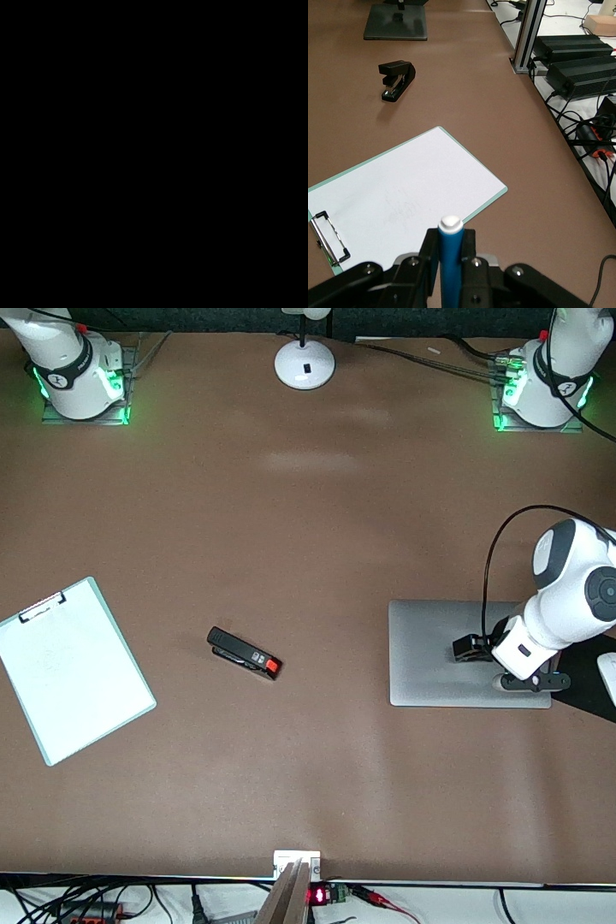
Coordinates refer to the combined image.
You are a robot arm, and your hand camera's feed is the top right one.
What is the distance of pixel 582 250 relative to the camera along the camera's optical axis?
404mm

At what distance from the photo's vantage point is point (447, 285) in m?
0.155

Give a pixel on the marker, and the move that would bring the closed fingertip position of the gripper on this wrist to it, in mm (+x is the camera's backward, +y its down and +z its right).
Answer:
[451, 257], offset (16, 1, 0)

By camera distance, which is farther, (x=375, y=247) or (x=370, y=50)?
(x=370, y=50)

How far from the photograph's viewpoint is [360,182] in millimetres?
458

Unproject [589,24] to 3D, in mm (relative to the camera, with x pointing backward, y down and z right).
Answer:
(-1084, -577, 571)

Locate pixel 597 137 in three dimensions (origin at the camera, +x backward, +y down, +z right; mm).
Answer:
(-560, -38, 311)

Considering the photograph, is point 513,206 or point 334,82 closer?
point 513,206

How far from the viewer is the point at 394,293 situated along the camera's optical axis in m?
0.091

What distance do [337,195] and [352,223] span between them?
0.211 ft

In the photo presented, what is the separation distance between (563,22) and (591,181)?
36.88 inches

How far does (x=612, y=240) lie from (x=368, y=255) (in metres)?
0.404

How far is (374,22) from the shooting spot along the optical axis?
0.916m

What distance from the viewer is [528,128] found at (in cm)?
60.2

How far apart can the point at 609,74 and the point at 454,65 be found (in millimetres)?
462

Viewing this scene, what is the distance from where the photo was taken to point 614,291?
0.363m

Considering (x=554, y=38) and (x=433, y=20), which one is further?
(x=433, y=20)

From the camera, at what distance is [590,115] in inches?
26.19
